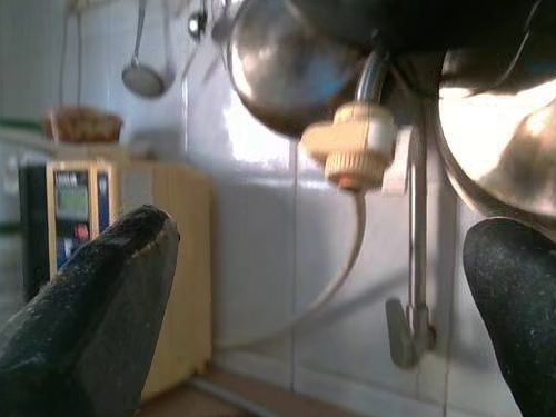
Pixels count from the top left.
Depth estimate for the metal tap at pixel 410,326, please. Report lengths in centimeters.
43.1
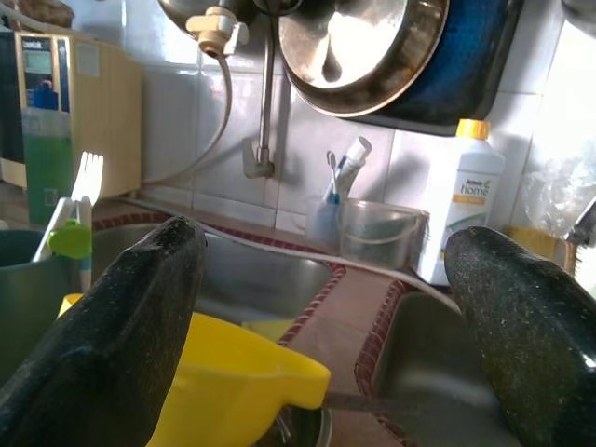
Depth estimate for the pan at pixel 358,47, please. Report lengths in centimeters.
51.7
